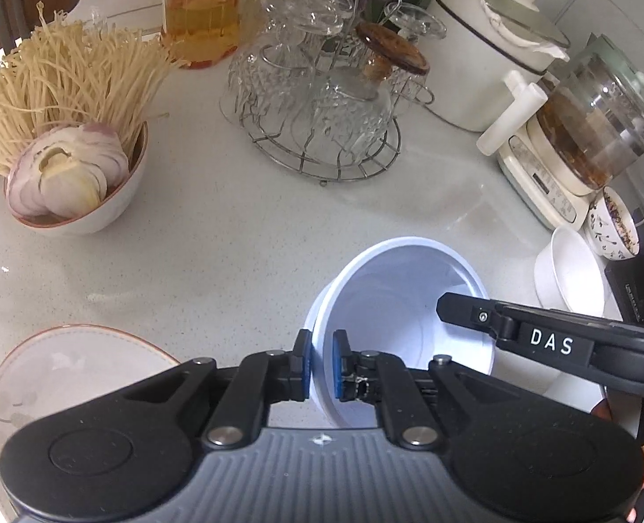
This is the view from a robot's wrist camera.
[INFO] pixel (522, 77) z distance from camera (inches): 11.0
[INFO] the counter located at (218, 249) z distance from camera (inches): 9.6
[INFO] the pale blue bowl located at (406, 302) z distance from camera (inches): 7.8
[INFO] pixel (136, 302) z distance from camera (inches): 8.3
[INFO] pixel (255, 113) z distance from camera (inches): 11.7
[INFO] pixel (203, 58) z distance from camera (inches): 12.2
